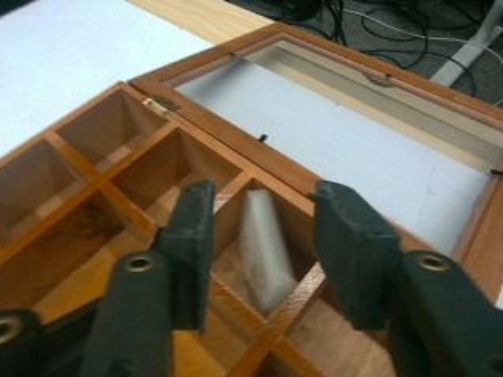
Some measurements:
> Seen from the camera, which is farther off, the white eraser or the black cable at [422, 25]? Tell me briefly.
Probably the black cable.
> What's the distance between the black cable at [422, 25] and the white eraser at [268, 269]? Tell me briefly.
Roughly 163.5 cm in a straight line.
